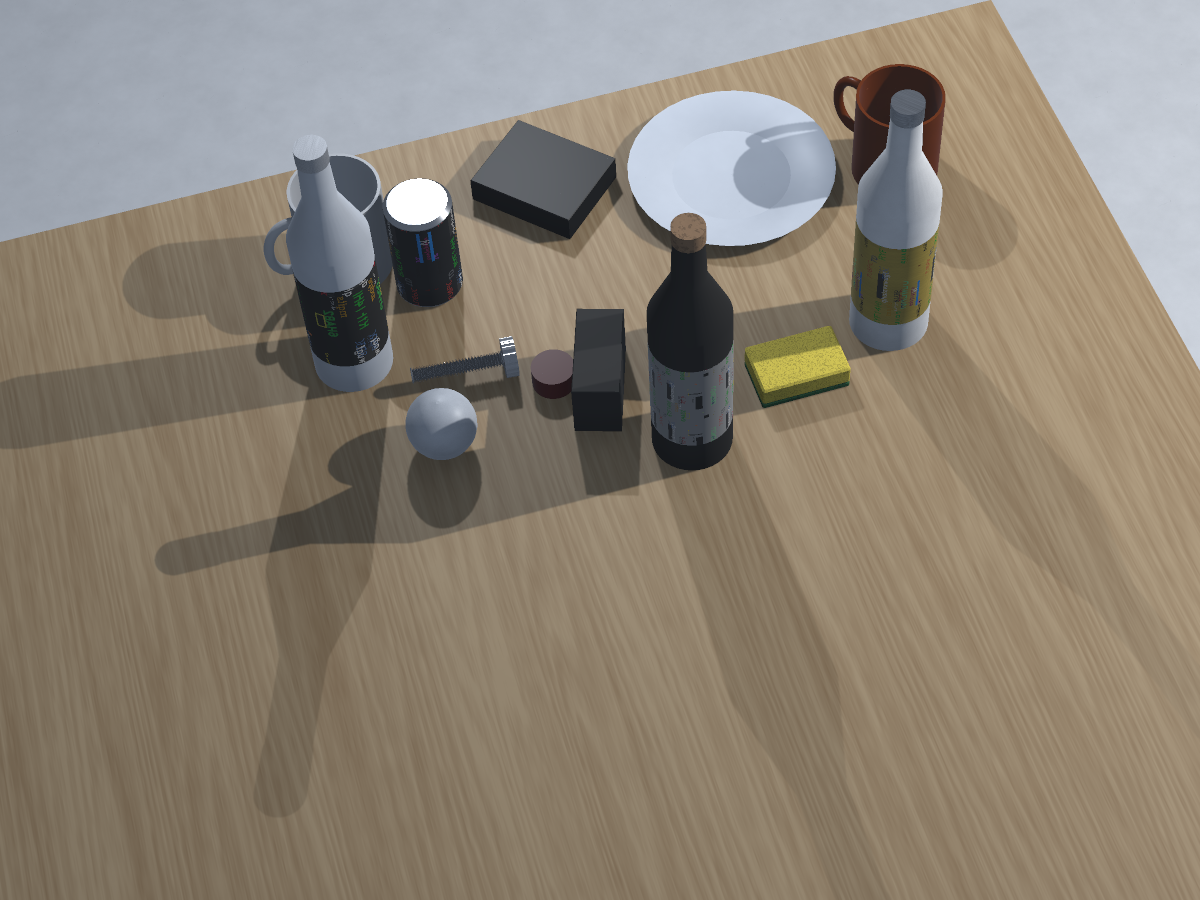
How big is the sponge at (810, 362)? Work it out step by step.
Actual size: about 9.1 cm
Edge pixels: (751, 378), (843, 354)
Apparent size = sqrt((843 - 751)^2 + (378 - 354)^2) = 95 px
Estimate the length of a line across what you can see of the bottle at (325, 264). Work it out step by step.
Actual size: about 7.4 cm
Edge pixels: (293, 271), (373, 254)
Apparent size = sqrt((373 - 293)^2 + (271 - 254)^2) = 82 px
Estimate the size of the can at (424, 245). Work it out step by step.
Actual size: about 13.0 cm
Edge pixels: (413, 179), (434, 305)
Apparent size = sqrt((434 - 413)^2 + (305 - 179)^2) = 128 px
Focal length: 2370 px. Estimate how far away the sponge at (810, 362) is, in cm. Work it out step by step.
Depth = focal length * actual size / apparent size = 2370 * 9.1 / 95 = 227.0 cm
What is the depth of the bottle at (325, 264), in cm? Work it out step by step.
Depth = focal length * actual size / apparent size = 2370 * 7.4 / 82 = 213.9 cm
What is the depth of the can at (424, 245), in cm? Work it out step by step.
Depth = focal length * actual size / apparent size = 2370 * 13.0 / 128 = 240.7 cm
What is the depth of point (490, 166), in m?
2.384
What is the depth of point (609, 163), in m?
2.380
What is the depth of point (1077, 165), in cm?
239.1
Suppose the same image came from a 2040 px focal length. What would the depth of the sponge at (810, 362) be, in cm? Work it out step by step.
Depth = focal length * actual size / apparent size = 2040 * 9.1 / 95 = 195.4 cm
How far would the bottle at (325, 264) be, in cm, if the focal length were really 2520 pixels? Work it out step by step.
Depth = focal length * actual size / apparent size = 2520 * 7.4 / 82 = 227.4 cm
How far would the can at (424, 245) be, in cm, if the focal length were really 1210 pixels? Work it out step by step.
Depth = focal length * actual size / apparent size = 1210 * 13.0 / 128 = 122.9 cm
